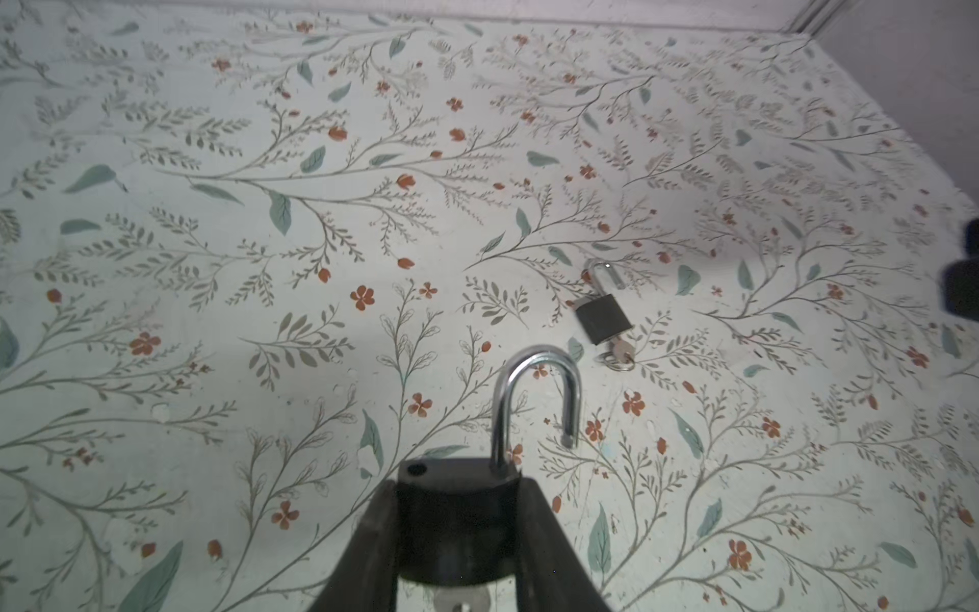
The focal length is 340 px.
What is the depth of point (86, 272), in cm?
21.6
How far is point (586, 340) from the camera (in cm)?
25.0
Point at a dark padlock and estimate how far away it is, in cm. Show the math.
Position in the image: (603, 320)
Opposite edges: (593, 259), (607, 339)
Size in the image = sqrt((607 - 593)**2 + (339 - 259)**2) = 81 px
Actual size ~ 6.4 cm
Distance = focal length * actual size / size in the image = 340 * 6.4 / 81 = 26.9 cm
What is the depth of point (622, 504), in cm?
20.7
